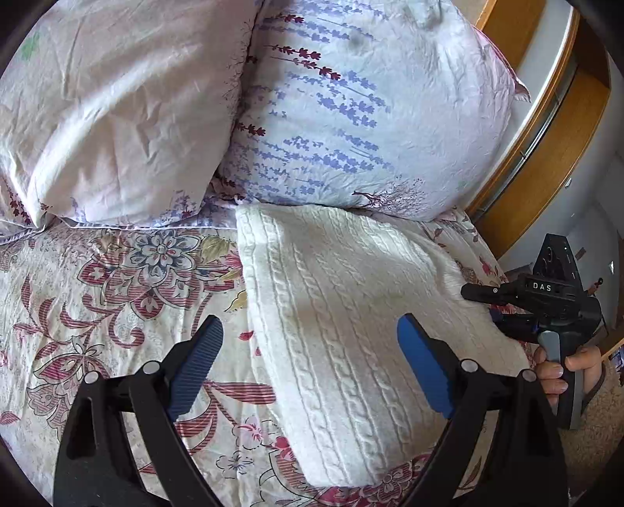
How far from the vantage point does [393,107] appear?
0.615 feet

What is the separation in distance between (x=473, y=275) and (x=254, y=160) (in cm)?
38.3

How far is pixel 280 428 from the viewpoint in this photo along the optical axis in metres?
0.130

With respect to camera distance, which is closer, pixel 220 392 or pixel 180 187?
pixel 220 392

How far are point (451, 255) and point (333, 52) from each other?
1.148ft

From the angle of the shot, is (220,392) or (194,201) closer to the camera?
(220,392)

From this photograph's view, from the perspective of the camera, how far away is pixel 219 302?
0.582 ft

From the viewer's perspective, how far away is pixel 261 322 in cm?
14.4

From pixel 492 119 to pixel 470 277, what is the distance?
0.838 ft

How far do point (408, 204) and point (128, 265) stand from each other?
33.5 cm

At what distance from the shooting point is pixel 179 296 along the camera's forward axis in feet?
0.547

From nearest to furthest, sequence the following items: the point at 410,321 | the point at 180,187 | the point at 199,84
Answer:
the point at 410,321, the point at 199,84, the point at 180,187

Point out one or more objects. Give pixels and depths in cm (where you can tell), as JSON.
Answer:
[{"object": "floral bedspread", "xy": [117, 296], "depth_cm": 14.2}, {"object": "wooden headboard", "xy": [546, 148]}, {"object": "cream cable-knit sweater", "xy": [351, 320]}]

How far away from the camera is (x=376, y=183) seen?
0.844 ft

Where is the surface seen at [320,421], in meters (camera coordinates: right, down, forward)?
(0.005, 0.091, 0.106)

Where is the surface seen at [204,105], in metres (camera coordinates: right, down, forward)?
(-0.079, -0.111, 0.141)

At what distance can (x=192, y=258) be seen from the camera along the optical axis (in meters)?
0.192

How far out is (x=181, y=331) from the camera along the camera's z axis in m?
0.150
